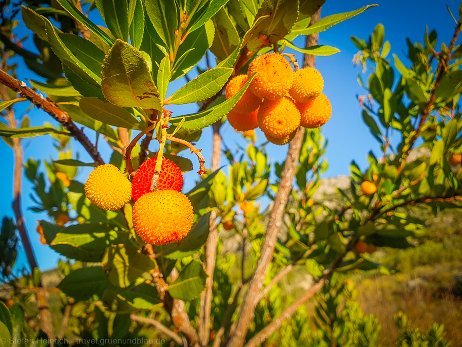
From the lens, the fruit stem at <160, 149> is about 4.2 in away.
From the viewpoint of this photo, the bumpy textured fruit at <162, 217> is 4.3 in away.
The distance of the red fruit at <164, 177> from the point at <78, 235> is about 2.3 in.
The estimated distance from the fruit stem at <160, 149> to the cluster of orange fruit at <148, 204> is 0.8 in.
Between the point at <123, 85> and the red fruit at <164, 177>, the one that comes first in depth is the point at <123, 85>.
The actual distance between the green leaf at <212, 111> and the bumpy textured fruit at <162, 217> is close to 1.6 in.
